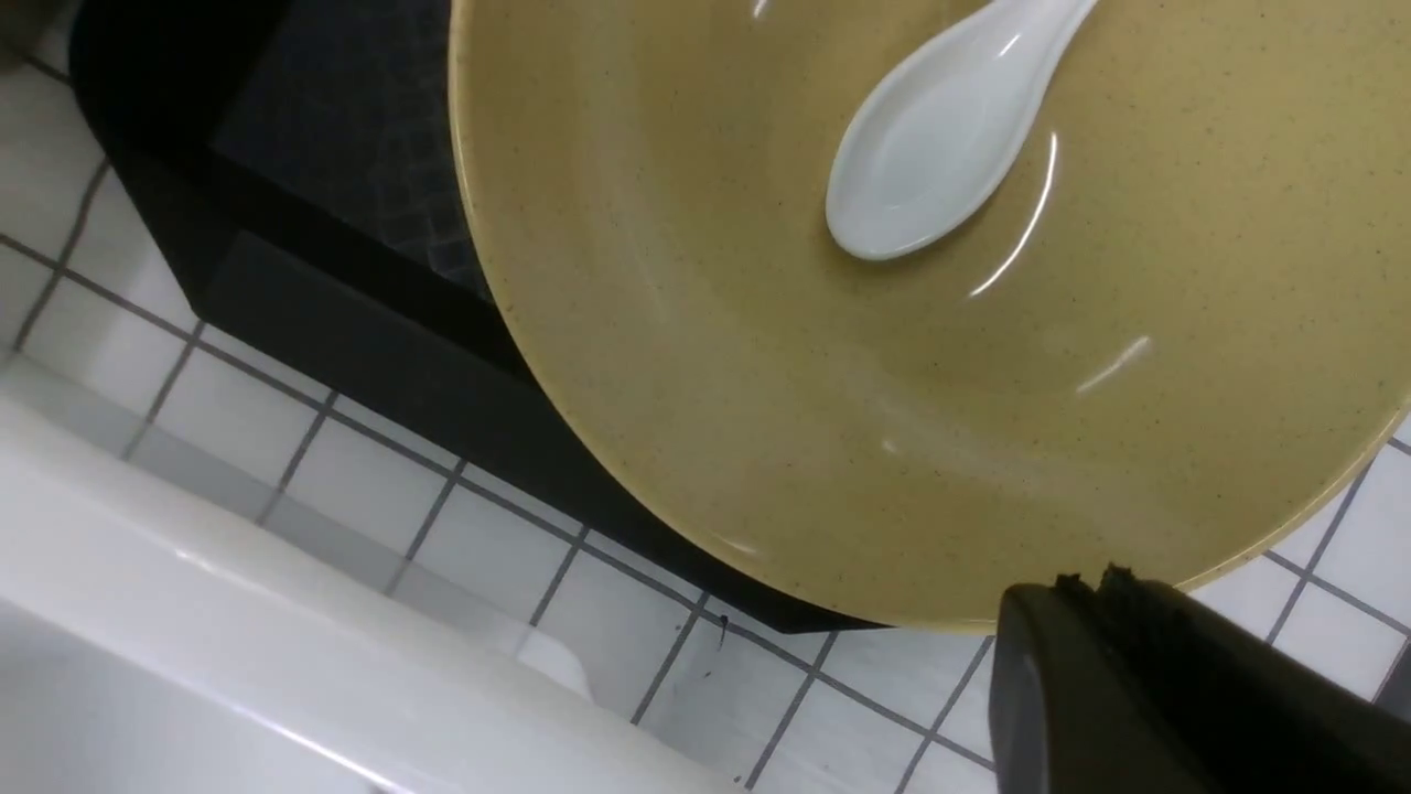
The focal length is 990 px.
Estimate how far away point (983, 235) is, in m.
0.261
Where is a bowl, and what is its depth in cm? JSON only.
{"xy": [771, 363], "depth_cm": 24.5}
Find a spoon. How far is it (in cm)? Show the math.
Pixel: (926, 178)
Edge pixels: (886, 75), (1017, 154)
Size in pixels = √((1017 − 886)² + (154 − 75)²) = 153 px
Physical size ≈ 3.9 cm
Depth = focal length × physical size ÷ size in pixels = 990 × 3.9 ÷ 153 = 25.2 cm
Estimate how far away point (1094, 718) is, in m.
0.090
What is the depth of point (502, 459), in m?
0.253
